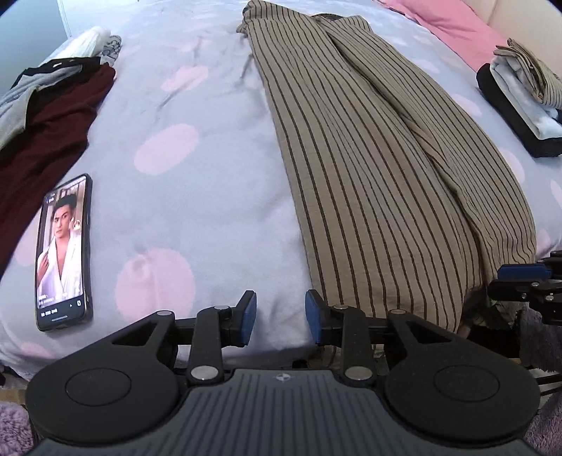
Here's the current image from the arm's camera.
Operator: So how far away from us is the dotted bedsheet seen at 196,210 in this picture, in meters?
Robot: 0.213 meters
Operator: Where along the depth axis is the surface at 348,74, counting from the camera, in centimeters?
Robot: 30.1 centimeters
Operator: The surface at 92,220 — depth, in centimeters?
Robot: 20.2 centimeters
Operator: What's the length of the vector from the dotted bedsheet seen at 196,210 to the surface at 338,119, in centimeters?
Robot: 18.2 centimeters
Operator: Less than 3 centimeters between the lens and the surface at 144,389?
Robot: no
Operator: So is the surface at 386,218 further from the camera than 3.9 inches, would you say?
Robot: yes
